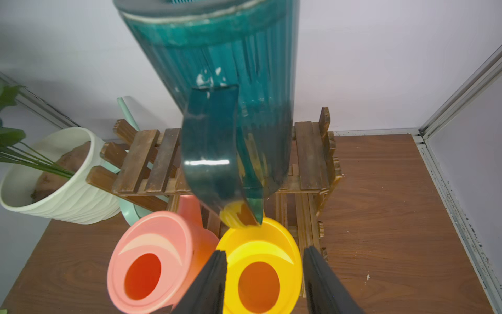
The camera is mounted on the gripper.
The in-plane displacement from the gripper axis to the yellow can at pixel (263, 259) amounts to 0.1 inches right and 3.3 inches down.
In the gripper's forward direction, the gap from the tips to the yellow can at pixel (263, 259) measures 2.3 inches.
